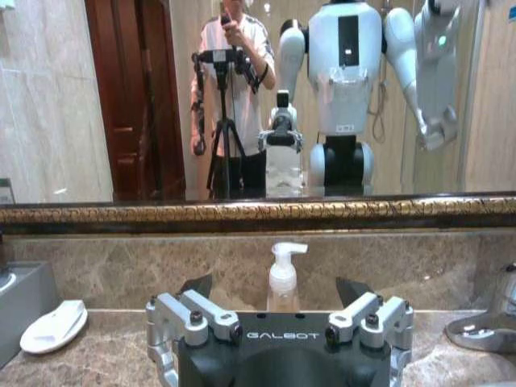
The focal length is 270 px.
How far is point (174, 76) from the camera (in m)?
1.714
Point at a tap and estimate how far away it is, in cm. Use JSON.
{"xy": [489, 332], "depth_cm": 41.2}
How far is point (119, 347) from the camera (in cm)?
46.8
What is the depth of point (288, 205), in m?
0.477
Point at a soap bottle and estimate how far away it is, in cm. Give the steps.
Pixel: (282, 298)
Opposite edges: (269, 276), (296, 279)
Size in pixels = sqrt((296 - 269)**2 + (279 - 276)**2) = 27 px
Physical size ~ 4.1 cm
Distance from the camera = focal length * physical size / size in pixels = 270 * 4.1 / 27 = 41.0 cm
